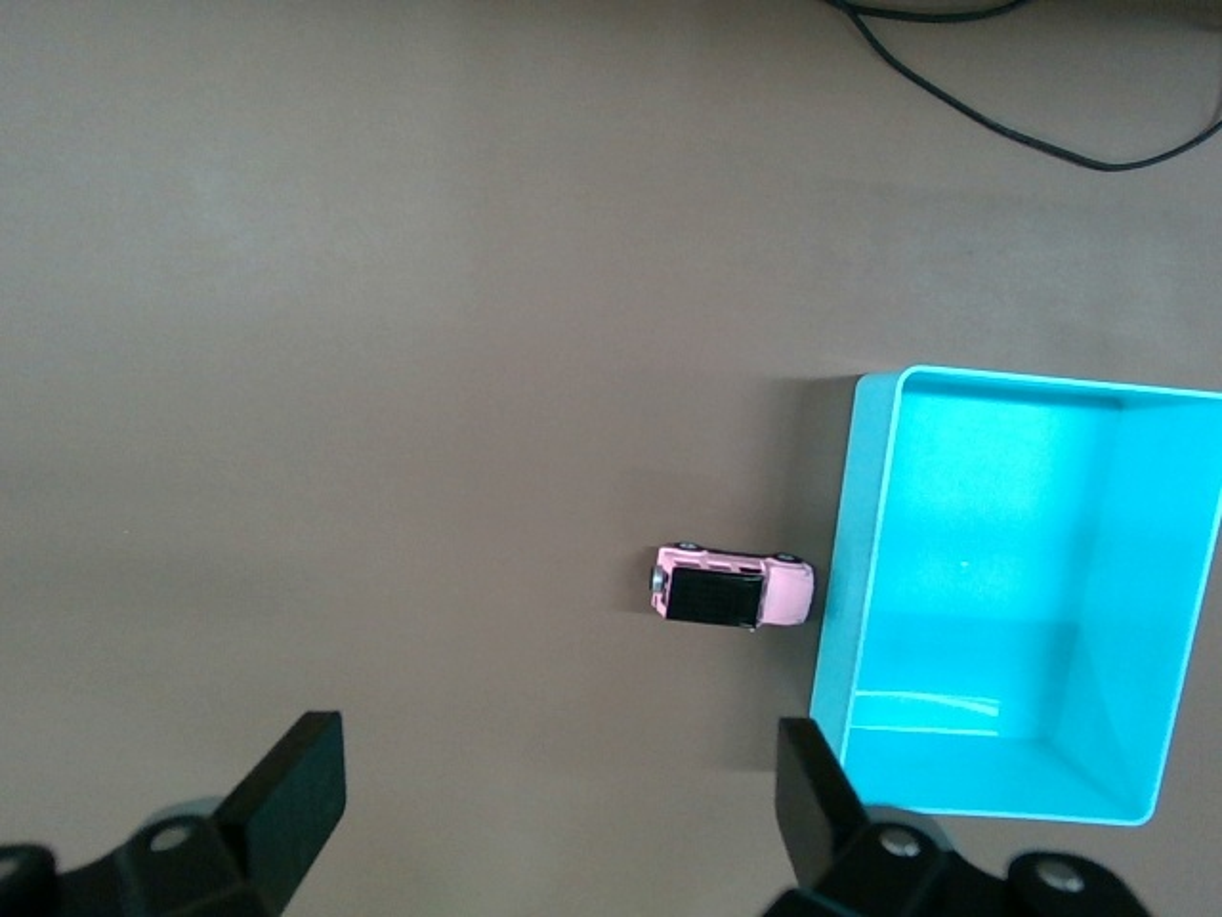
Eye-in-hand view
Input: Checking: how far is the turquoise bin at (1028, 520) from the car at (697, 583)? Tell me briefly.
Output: About 28.4 cm, straight-line.
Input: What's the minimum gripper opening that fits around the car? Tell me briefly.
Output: Close to 5.6 cm.
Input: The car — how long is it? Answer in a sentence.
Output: I'd put the car at 12.8 cm.
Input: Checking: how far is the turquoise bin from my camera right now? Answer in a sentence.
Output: It's roughly 60.1 cm from the lens.
